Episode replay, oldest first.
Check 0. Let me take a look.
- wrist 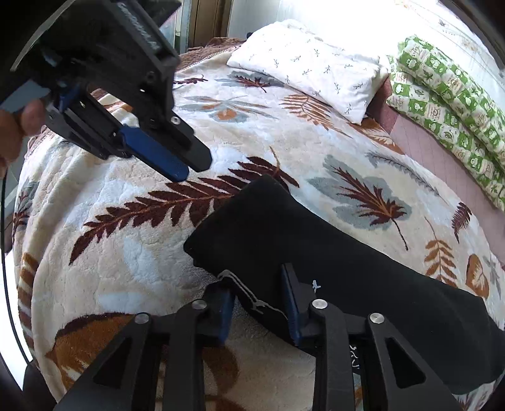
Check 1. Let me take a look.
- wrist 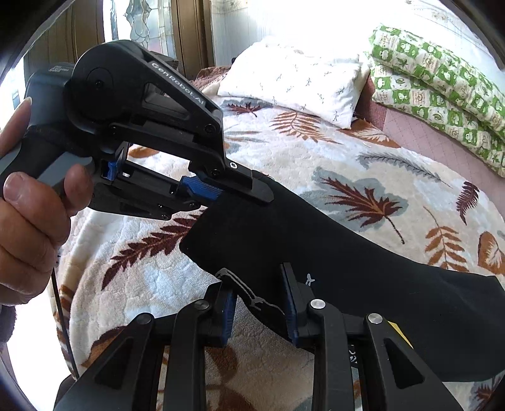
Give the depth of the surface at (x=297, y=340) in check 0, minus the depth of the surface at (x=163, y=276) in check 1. -8.6 centimetres
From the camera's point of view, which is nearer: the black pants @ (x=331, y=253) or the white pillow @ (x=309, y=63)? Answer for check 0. the black pants
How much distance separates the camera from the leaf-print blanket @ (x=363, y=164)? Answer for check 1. roughly 28.6 centimetres
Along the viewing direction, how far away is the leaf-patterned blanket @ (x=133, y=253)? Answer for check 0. roughly 11.4 centimetres
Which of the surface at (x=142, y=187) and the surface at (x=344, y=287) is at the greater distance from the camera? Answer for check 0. the surface at (x=142, y=187)
